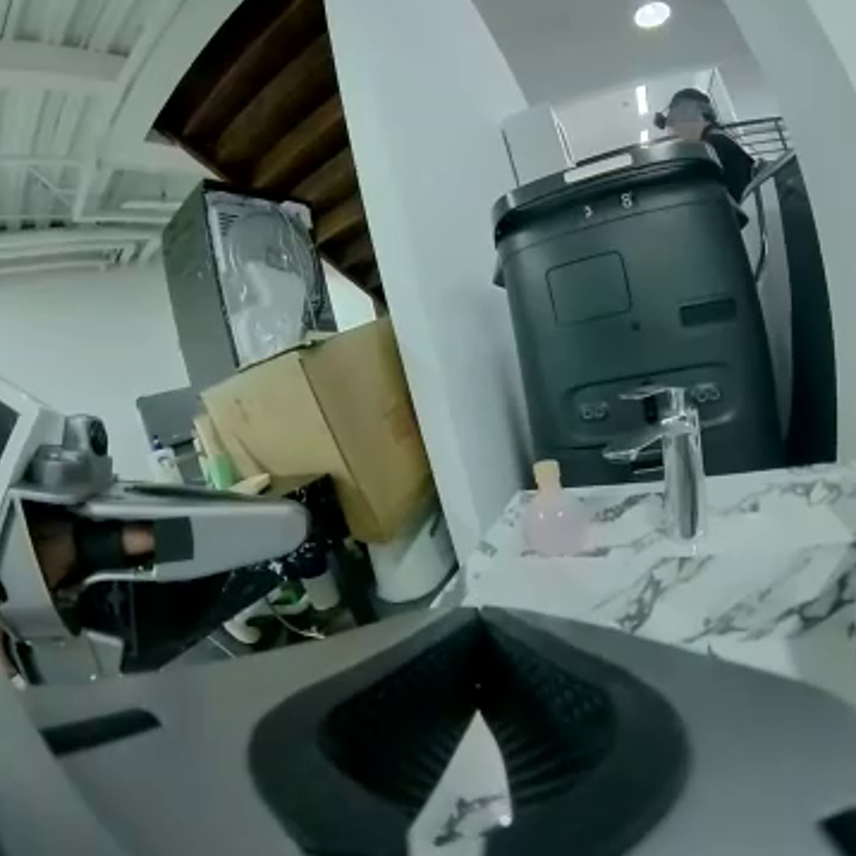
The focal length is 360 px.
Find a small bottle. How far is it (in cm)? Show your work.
Pixel: (555, 522)
Edge pixels: (554, 462), (554, 555)
Apparent span = 555 − 462 = 93 px
Actual span ≈ 11.1 cm
Depth = focal length × actual span ÷ apparent span = 360 × 11.1 ÷ 93 = 43.0 cm
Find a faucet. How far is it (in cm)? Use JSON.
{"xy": [677, 424], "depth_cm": 33.0}
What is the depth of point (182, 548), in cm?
11.7
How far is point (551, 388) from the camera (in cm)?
76.9
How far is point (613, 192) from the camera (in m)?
0.598
